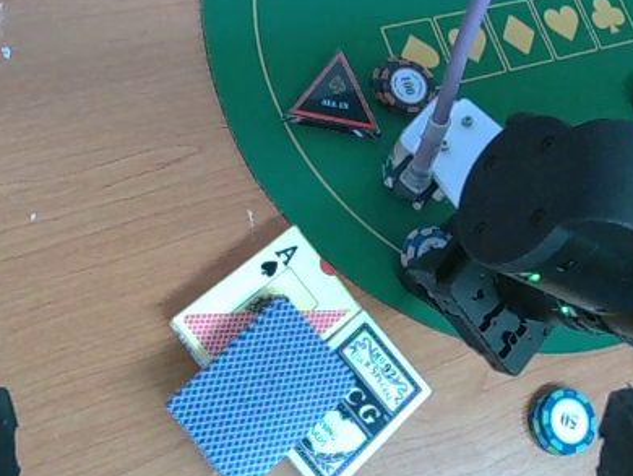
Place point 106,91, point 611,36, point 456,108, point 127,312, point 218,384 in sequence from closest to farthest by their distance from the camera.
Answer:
point 456,108
point 218,384
point 127,312
point 106,91
point 611,36

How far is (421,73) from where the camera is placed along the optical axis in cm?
44.5

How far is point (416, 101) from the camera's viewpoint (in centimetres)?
43.8

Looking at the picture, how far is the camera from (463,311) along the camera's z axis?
31.6 cm

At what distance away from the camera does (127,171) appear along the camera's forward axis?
0.388 m

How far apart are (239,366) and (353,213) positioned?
0.130 metres

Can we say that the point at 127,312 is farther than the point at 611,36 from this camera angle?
No

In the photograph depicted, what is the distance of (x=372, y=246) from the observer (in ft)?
1.370

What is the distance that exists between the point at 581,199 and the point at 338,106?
252 millimetres

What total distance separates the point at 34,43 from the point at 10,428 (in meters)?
0.357

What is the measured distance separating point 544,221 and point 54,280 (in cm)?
27.7

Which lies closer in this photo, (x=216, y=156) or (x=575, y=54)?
(x=216, y=156)

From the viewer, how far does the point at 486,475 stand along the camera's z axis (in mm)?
407

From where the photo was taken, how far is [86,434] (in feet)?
1.156

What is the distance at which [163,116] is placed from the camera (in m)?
0.401

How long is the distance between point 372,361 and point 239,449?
0.308 feet

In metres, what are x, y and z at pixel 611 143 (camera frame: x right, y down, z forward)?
(0.089, -0.028, 0.191)

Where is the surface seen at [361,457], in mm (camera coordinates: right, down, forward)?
(25, 125, 370)

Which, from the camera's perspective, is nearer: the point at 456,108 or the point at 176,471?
the point at 456,108

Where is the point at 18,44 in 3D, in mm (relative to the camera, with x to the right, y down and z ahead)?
(-187, -121, 387)

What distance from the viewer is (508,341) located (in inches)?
12.90

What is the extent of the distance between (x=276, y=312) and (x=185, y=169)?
4.42 inches

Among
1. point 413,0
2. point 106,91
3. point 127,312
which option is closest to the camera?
point 127,312
